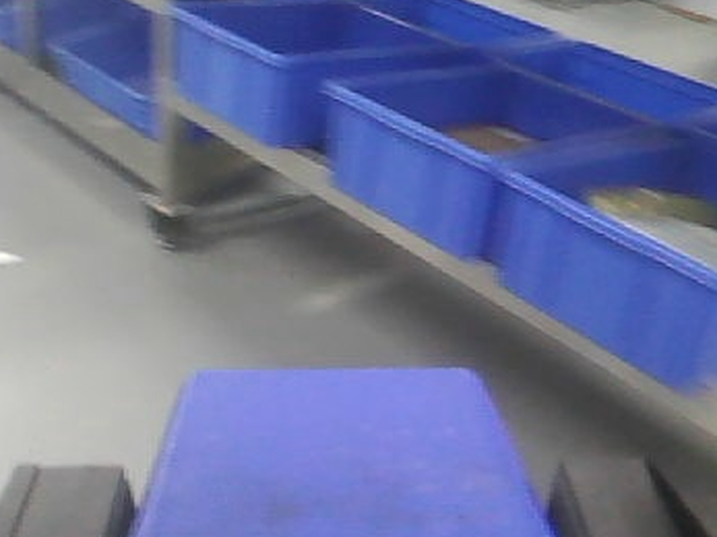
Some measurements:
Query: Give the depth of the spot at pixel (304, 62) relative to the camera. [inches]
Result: 68.4 in
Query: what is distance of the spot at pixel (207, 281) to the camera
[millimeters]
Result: 2156 mm
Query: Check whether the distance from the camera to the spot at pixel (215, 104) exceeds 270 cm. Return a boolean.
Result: False
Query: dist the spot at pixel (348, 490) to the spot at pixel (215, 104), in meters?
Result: 1.867 m
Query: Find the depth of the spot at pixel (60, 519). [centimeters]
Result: 10.1 cm
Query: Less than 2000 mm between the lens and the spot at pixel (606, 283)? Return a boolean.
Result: True
